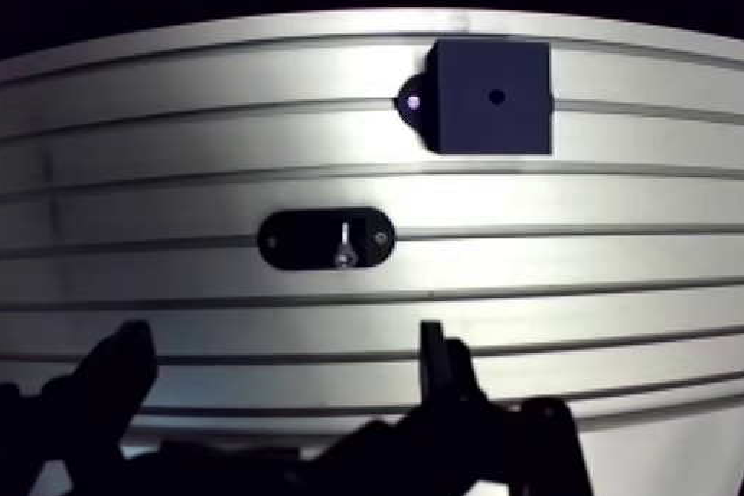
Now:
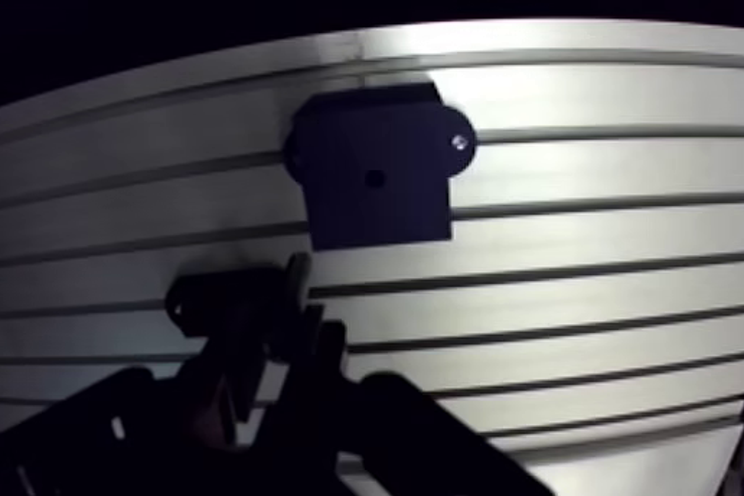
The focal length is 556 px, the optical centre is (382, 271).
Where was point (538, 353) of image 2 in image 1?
[593, 310]
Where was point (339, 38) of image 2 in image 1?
[452, 13]
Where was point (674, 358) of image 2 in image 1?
[703, 323]
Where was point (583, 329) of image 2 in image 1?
[629, 288]
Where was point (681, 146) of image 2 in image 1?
[702, 127]
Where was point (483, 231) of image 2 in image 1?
[553, 185]
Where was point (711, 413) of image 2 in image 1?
[731, 388]
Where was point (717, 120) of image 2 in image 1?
[727, 108]
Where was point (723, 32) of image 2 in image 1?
[727, 41]
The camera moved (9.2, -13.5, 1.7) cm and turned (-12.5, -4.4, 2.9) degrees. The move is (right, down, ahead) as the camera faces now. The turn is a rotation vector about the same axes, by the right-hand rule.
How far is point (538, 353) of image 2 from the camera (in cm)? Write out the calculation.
Match in image 1: (593, 310)
Lens distortion: too large to triangulate
Estimated depth ~ 40.8 cm
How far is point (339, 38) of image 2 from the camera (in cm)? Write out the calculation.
Match in image 1: (452, 13)
Lens distortion: too large to triangulate
Estimated depth ~ 30.7 cm
